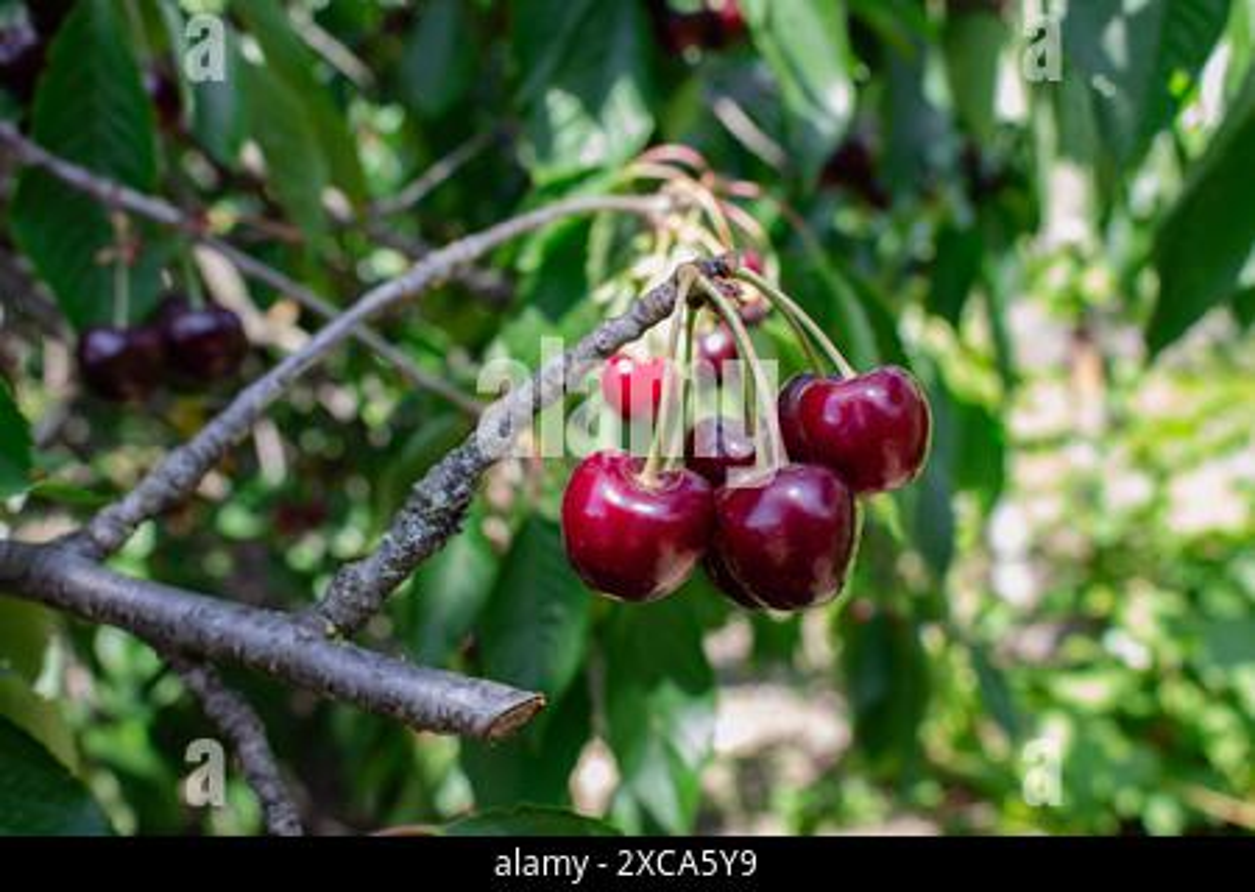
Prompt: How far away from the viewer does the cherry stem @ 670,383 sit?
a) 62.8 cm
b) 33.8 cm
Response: b

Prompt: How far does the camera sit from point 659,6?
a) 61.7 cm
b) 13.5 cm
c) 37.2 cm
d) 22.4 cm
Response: a

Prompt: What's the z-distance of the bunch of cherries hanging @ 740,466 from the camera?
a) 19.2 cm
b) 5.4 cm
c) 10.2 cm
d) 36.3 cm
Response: d

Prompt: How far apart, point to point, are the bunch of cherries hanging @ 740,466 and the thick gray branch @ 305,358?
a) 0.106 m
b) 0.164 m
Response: a

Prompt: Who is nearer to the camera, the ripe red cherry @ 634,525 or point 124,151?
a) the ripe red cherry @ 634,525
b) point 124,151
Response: a

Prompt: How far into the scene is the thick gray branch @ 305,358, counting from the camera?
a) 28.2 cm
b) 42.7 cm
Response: b

